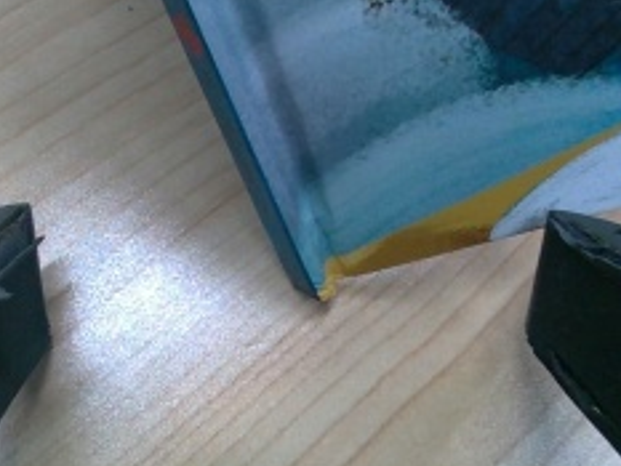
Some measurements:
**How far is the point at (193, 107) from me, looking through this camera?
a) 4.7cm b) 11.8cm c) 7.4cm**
b)

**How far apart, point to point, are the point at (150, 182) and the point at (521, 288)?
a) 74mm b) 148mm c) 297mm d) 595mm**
a)

